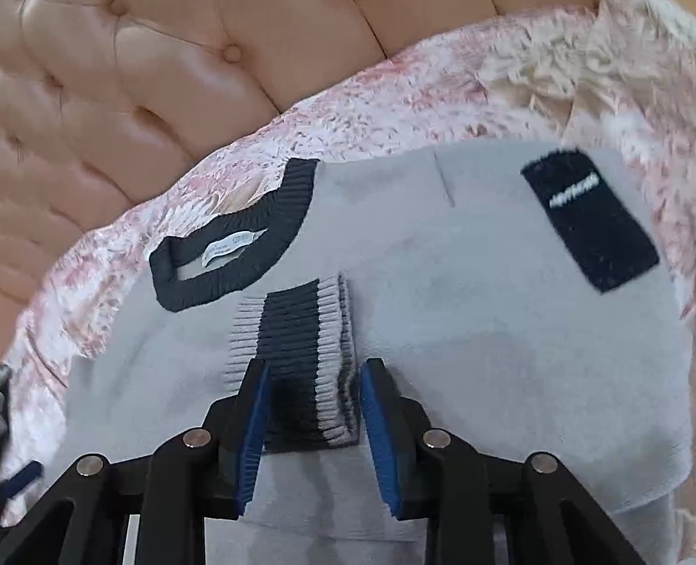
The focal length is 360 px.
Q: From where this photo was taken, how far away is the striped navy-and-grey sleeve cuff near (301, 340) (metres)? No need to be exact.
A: About 0.13 metres
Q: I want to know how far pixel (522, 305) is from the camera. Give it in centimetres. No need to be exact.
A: About 10 centimetres
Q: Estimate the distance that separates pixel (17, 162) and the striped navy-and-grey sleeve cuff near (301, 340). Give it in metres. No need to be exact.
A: About 0.56 metres
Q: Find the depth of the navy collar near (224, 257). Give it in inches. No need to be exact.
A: About 8 inches
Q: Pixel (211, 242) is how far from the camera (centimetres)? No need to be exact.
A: About 21 centimetres
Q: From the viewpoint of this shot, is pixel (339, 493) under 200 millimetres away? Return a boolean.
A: True
